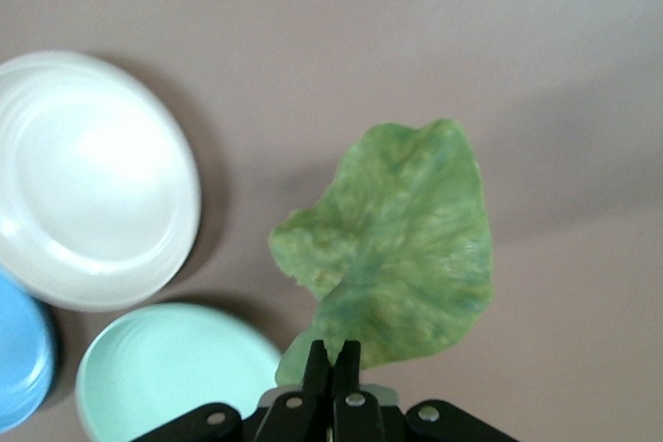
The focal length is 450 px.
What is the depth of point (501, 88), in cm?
31.6
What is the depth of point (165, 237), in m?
0.35
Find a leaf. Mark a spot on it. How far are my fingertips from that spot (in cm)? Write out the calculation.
Where the fingertips would meet: pixel (335, 362), depth ≈ 16.4 cm
Leaf: pixel (391, 250), depth ≈ 15.3 cm
Ahead = object depth - fingertip depth = 15.3 - 16.4 = -1.1 cm
Right of the fingertips ≈ 2.0 cm
Down from the fingertips ≈ -4.2 cm
Total distance = sqrt(ahead^2 + right^2 + down^2) = sqrt((-1.1)^2 + 2.0^2 + (-4.2)^2) = 4.8 cm
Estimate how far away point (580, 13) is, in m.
0.30
